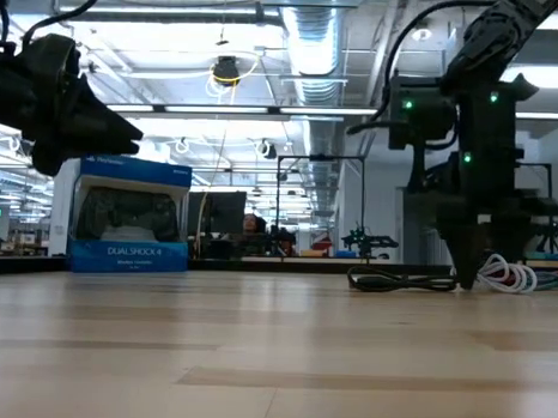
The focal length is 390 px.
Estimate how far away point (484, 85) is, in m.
0.404
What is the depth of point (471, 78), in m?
0.424
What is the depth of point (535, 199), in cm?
42.1
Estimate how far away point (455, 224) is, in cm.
37.0
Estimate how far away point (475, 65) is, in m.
0.383
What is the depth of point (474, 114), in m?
0.394
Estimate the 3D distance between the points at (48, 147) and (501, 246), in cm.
51.2
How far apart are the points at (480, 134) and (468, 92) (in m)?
0.047
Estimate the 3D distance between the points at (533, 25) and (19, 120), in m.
0.518
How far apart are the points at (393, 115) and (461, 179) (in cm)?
9.7
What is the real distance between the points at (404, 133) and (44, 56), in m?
0.335
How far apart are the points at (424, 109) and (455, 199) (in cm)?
10.4
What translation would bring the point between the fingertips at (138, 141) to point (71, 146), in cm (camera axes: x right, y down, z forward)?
-6.1, 1.0, -2.5
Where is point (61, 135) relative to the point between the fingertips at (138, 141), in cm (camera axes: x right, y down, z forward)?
-7.4, -0.2, -2.2
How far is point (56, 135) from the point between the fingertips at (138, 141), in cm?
8.1
